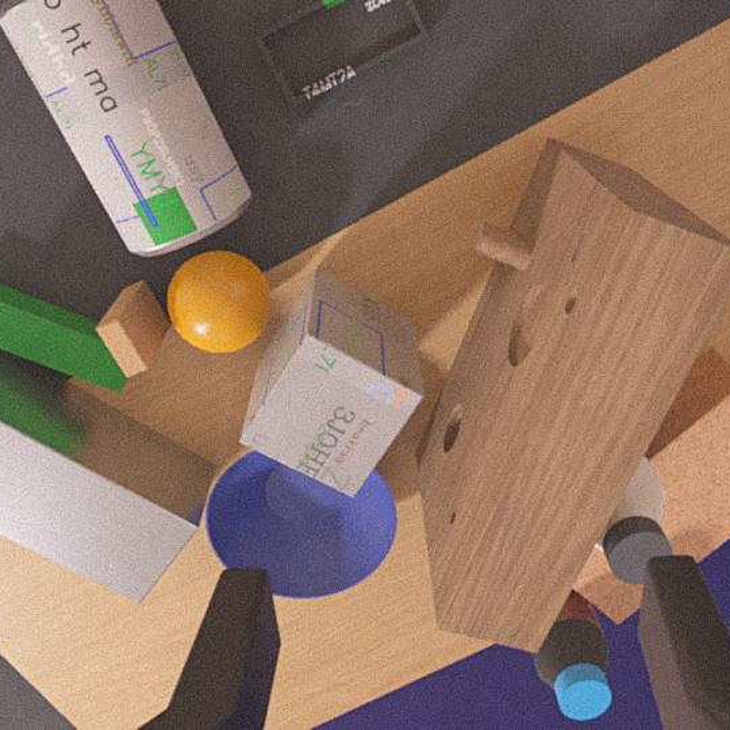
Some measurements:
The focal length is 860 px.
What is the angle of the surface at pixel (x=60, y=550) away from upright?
90 degrees
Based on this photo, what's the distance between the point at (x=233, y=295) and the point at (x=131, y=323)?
5.4 cm
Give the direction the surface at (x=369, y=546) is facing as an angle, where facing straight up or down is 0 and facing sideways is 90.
51 degrees
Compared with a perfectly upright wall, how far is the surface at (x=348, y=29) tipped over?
90 degrees
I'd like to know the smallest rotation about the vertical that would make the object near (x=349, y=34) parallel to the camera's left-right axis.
28 degrees
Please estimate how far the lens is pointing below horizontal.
65 degrees
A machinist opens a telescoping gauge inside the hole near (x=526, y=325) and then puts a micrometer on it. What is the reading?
4.0 cm
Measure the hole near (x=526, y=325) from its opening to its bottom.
0.5 cm
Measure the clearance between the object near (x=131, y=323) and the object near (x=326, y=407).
5.3 cm
